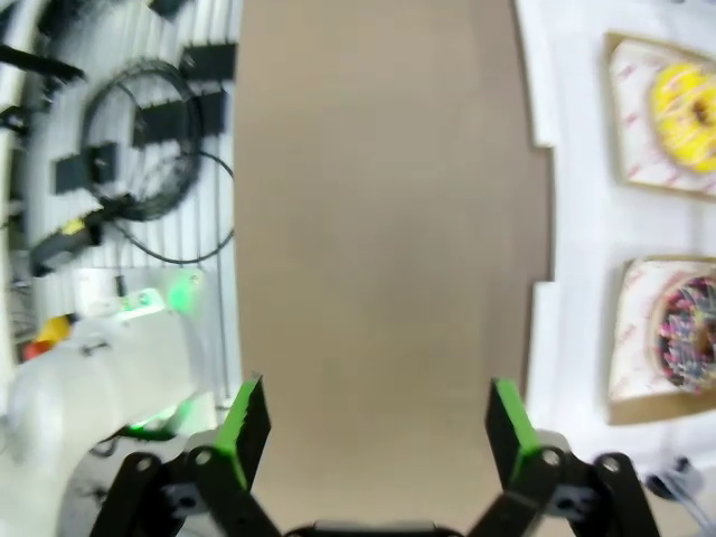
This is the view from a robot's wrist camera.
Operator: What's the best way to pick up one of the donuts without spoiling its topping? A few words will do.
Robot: Grip its sides gently
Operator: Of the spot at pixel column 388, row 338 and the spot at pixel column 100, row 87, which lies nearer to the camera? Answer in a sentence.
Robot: The spot at pixel column 388, row 338 is closest.
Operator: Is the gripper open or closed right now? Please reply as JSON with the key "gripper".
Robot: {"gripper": "open"}
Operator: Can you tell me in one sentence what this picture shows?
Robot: A gripper with green-lined black fingers hovers over a brown surface, with two decorated donuts in boxes on the right and a white robot arm and coiled black cables on the left.
